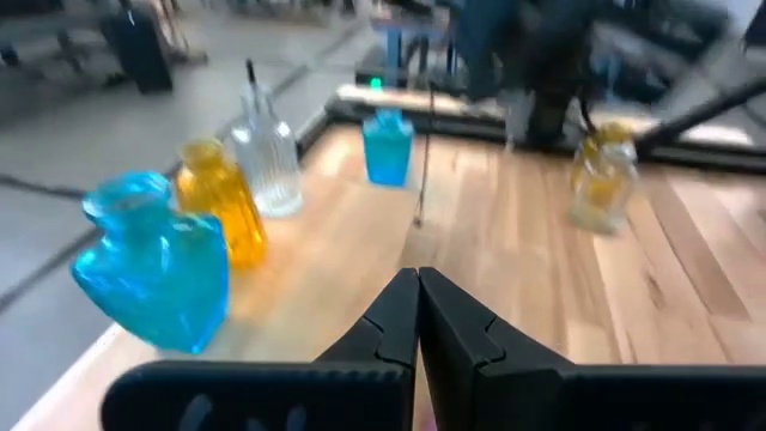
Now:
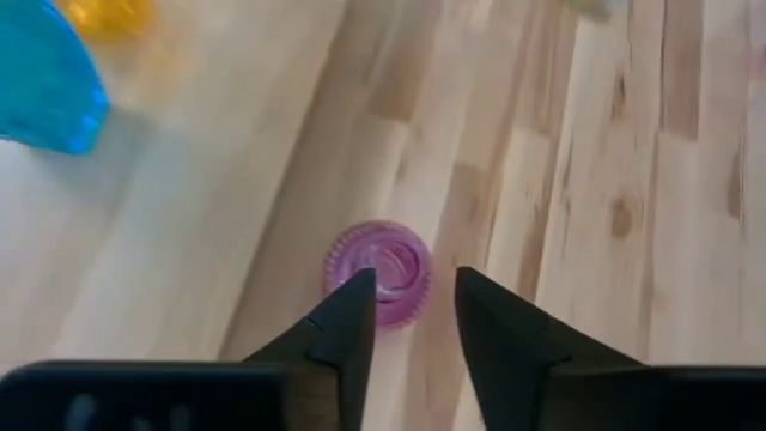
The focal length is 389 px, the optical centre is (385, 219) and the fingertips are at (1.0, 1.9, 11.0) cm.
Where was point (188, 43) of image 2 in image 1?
[292, 269]
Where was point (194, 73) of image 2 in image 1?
[295, 288]
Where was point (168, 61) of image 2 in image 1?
[275, 282]
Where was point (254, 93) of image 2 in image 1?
[340, 299]
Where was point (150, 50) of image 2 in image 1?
[262, 277]
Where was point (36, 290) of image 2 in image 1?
out of view
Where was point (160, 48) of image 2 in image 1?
[270, 274]
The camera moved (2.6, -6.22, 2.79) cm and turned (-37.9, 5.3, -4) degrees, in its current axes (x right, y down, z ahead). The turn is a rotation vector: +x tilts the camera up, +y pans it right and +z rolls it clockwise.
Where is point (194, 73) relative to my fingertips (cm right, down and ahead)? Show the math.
Same point in image 1: (295, 288)
Lens distortion: small
Without the rotation = (295, 288) rotated by (37.9, -5.3, 4) degrees = (246, 2)
Disparity in y = 2 − 73 = -71 px
Pixels from centre = 2 − 219 = -217 px
Depth = (focal length × move down − pixels from centre × move ahead) / disparity = (389 × (-6.22) − (-217) × 2.79) / (-71) = (-2419.58 − (-605.43)) / (-71) = -1814.15 / (-71) = 25.6 cm
Right of the camera ≈ -12.7 cm
Down from the camera ≈ -9.7 cm
Offset = (right, down, depth) − fingertips = (-12.7, -9.7, 25.6) − (1.0, 1.9, 11.0) = (-13.7, -11.6, 14.6) cm
Would the fingertips close on that exact spot? no
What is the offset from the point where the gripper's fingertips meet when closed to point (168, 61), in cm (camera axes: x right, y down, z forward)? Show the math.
Same point in image 1: (275, 282)
Lens distortion: small
Without the rotation = (275, 282) rotated by (37.9, -5.3, 4) degrees = (221, -8)
Disparity in y = -8 − 61 = -69 px
Pixels from centre = -8 − 219 = -227 px
Depth = (focal length × move down − pixels from centre × move ahead) / disparity = (389 × (-6.22) − (-227) × 2.79) / (-69) = (-2419.58 − (-633.33)) / (-69) = -1786.25 / (-69) = 25.9 cm
Right of the camera ≈ -14.7 cm
Down from the camera ≈ -10.6 cm
Offset = (right, down, depth) − fingertips = (-14.7, -10.6, 25.9) − (1.0, 1.9, 11.0) = (-15.7, -12.5, 14.9) cm
Would the fingertips close on that exact spot? no
